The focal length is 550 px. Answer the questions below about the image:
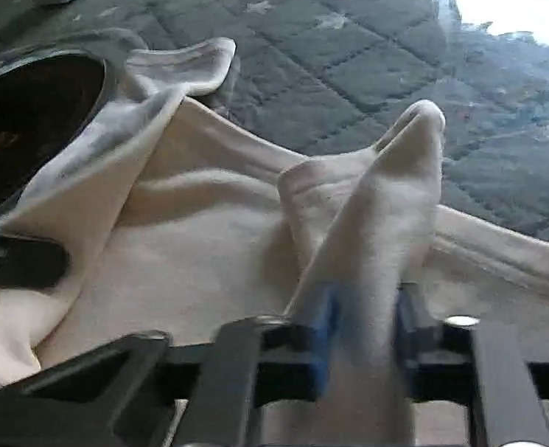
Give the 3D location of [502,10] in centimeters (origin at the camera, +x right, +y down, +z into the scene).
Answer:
(14.2, -13.4, 30.8)

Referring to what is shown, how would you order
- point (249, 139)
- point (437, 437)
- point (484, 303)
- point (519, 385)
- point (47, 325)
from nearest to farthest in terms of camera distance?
point (519, 385) < point (437, 437) < point (484, 303) < point (47, 325) < point (249, 139)

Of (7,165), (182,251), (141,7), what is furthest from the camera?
(141,7)

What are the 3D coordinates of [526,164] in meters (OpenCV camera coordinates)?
(0.106, -0.024, 0.214)

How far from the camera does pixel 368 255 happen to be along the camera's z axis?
0.152m

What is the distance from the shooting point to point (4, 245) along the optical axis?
0.181 m

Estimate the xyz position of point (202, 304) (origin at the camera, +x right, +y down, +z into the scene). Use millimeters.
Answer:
(-27, 30, 202)

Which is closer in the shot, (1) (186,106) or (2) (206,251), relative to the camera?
(2) (206,251)

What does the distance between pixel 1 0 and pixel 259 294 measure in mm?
706

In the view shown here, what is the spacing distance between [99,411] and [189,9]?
1.371ft

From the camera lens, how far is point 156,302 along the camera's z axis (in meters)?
0.210

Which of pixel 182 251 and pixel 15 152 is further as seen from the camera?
pixel 15 152

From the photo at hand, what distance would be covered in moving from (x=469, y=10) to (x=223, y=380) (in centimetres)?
31.6

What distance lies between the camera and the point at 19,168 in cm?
32.9

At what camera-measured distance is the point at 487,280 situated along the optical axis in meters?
0.162

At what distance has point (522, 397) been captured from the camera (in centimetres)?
6.8

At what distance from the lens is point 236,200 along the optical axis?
0.236 meters

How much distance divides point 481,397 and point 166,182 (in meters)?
0.197

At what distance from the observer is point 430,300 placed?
16.4cm

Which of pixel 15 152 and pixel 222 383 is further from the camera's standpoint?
pixel 15 152

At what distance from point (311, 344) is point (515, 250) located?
98 mm

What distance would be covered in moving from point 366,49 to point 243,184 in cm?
13.4

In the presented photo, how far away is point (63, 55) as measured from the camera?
0.442 metres
